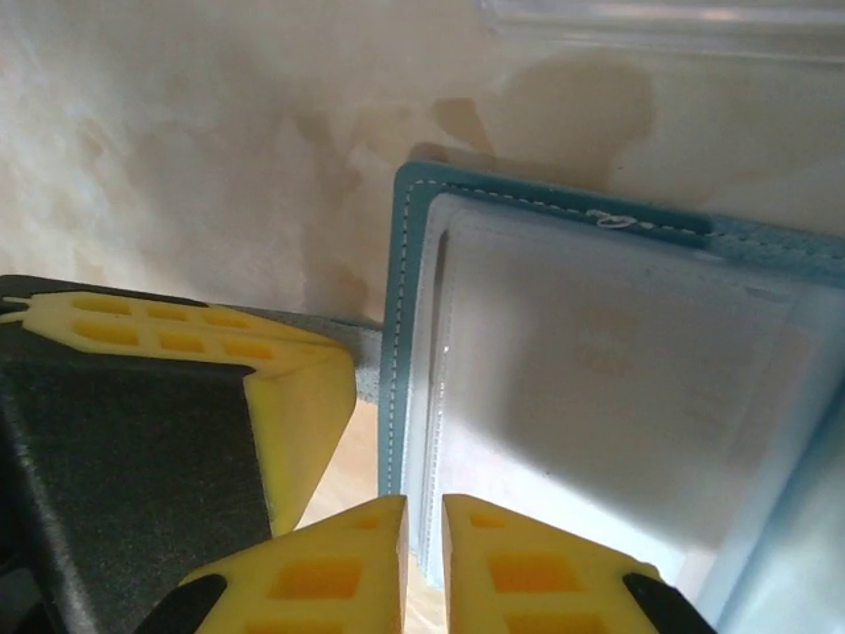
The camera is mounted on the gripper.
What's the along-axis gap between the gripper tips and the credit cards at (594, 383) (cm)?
roughly 1.0 cm
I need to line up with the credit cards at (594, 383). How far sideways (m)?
0.030 m right
